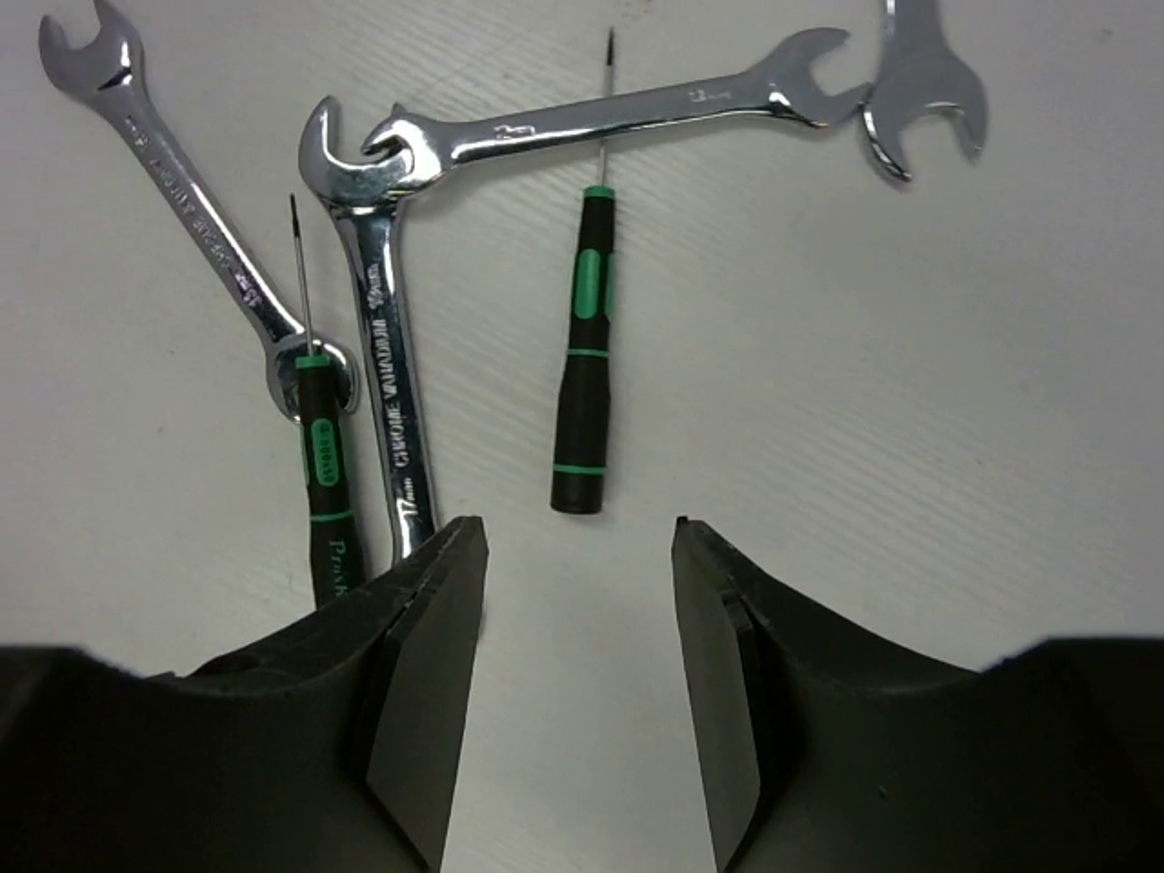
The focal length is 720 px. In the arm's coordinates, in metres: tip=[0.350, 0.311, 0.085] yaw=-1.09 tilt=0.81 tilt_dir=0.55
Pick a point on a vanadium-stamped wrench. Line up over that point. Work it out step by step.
Vanadium-stamped wrench: at (102, 73)
Going straight down, the gripper lands at: (594, 492)
Error right in the picture ≈ -0.157 m
Error up in the picture ≈ 0.132 m
Picture right, in the arm's axes = (cos(yaw), sin(yaw)) = (cos(-1.09), sin(-1.09)) = (0.462, -0.887)
Picture up, in the arm's axes = (-sin(yaw), cos(yaw)) = (0.887, 0.462)
Move = error right × picture right + error up × picture up = -0.157 × (0.462, -0.887) + 0.132 × (0.887, 0.462) = (0.045, 0.200) m
Target = tip + move = (0.350, 0.311) + (0.045, 0.200) = (0.395, 0.511) m
Length of the move = √(0.045² + 0.200²) = 0.205 m
Lined up before the move (within 0.02 m)? 0.205 ≥ 0.02, so no
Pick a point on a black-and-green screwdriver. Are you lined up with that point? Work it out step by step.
Black-and-green screwdriver: at (584, 399)
Going straight down, the gripper lands at: (594, 492)
Error right in the picture ≈ -0.004 m
Error up in the picture ≈ 0.028 m
Picture right, in the arm's axes = (cos(yaw), sin(yaw)) = (cos(-1.09), sin(-1.09)) = (0.462, -0.887)
Picture up, in the arm's axes = (-sin(yaw), cos(yaw)) = (0.887, 0.462)
Move = error right × picture right + error up × picture up = -0.004 × (0.462, -0.887) + 0.028 × (0.887, 0.462) = (0.023, 0.016) m
Target = tip + move = (0.350, 0.311) + (0.023, 0.016) = (0.373, 0.327) m
Length of the move = √(0.023² + 0.016²) = 0.028 m
Lined up (within 0.02 m)? 0.028 ≥ 0.02, so no
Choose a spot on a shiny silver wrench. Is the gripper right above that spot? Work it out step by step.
Shiny silver wrench: at (777, 90)
Going straight down, the gripper lands at: (594, 492)
Error right in the picture ≈ 0.053 m
Error up in the picture ≈ 0.119 m
Picture right, in the arm's axes = (cos(yaw), sin(yaw)) = (cos(-1.09), sin(-1.09)) = (0.462, -0.887)
Picture up, in the arm's axes = (-sin(yaw), cos(yaw)) = (0.887, 0.462)
Move = error right × picture right + error up × picture up = 0.053 × (0.462, -0.887) + 0.119 × (0.887, 0.462) = (0.130, 0.008) m
Target = tip + move = (0.350, 0.311) + (0.130, 0.008) = (0.480, 0.319) m
Length of the move = √(0.130² + 0.008²) = 0.130 m
Lined up (within 0.02 m)? 0.130 ≥ 0.02, so no
